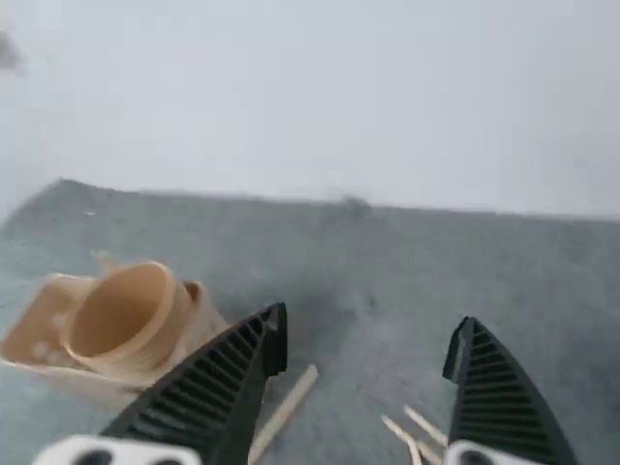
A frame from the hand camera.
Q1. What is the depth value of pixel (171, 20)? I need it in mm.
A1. The camera is 437 mm from pixel (171, 20).

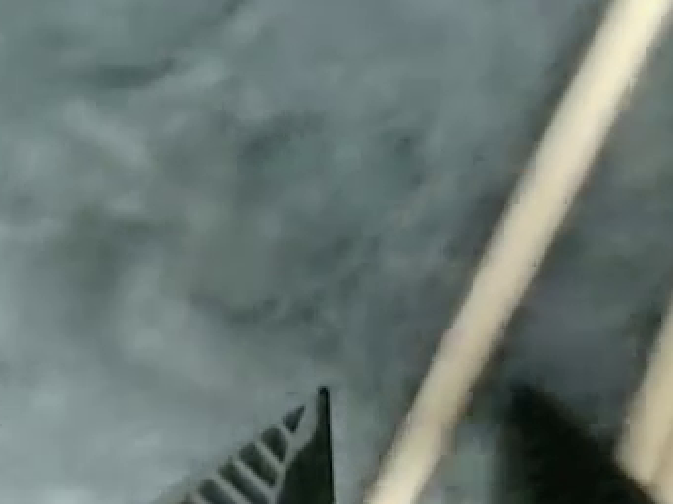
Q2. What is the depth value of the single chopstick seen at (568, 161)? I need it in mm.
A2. The camera is 111 mm from the single chopstick seen at (568, 161).

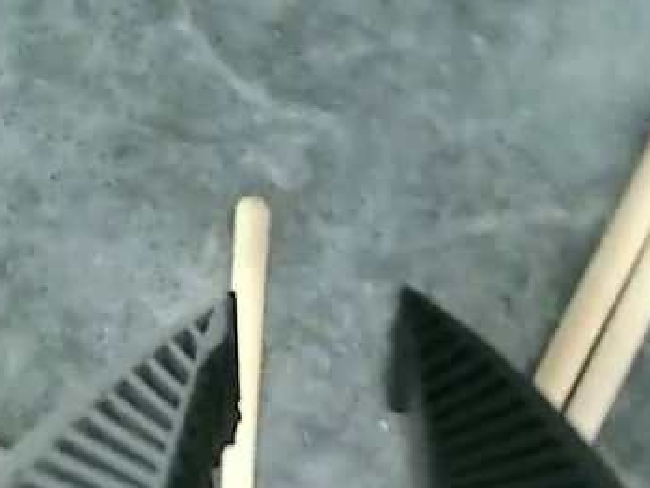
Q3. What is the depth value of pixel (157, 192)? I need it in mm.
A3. The camera is 145 mm from pixel (157, 192).

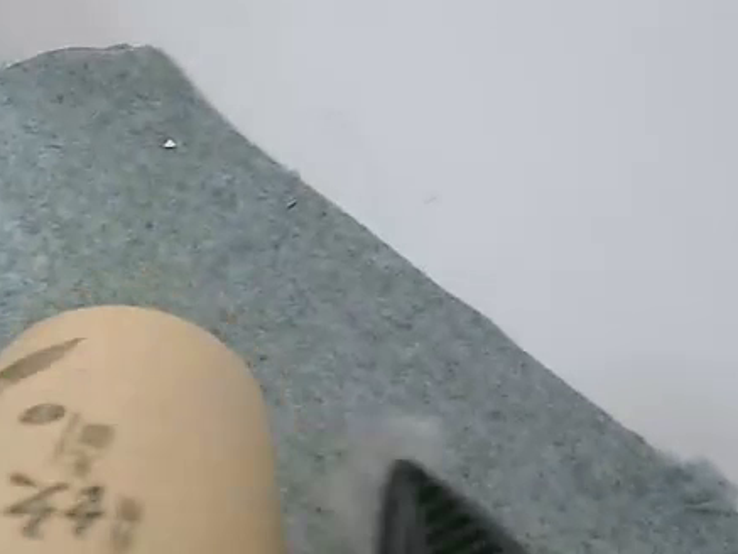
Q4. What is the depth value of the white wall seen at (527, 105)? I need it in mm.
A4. The camera is 359 mm from the white wall seen at (527, 105).

